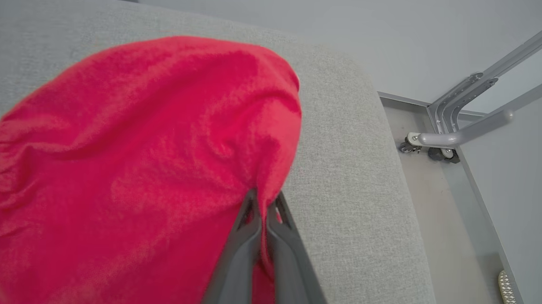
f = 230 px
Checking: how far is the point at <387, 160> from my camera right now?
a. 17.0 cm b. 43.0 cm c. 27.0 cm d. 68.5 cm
c
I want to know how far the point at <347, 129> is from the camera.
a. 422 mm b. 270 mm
b
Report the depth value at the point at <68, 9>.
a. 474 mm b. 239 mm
b
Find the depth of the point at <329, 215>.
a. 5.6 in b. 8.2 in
b
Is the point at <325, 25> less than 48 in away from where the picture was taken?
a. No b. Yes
b
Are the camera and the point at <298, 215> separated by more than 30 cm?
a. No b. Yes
a
